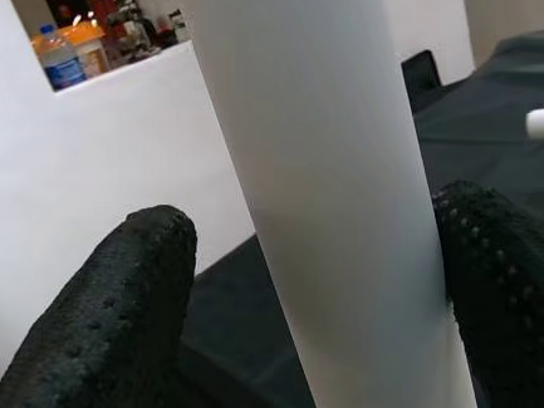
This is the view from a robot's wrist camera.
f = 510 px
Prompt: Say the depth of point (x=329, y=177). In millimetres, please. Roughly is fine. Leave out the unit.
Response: 83

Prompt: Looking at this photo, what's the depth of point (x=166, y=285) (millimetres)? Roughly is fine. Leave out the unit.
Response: 79

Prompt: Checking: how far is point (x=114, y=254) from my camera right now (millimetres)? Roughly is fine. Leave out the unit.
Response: 76

